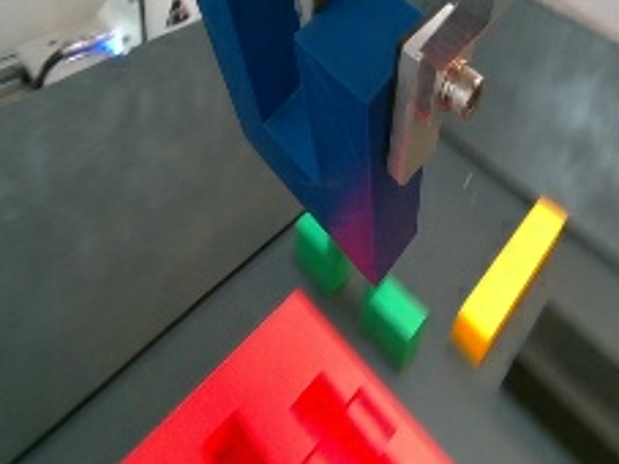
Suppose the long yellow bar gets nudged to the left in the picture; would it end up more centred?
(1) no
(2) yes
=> (2) yes
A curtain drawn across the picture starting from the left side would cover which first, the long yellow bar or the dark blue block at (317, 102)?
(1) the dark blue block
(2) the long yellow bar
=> (1) the dark blue block
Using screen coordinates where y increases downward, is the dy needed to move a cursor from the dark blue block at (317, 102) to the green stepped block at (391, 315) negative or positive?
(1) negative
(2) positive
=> (2) positive
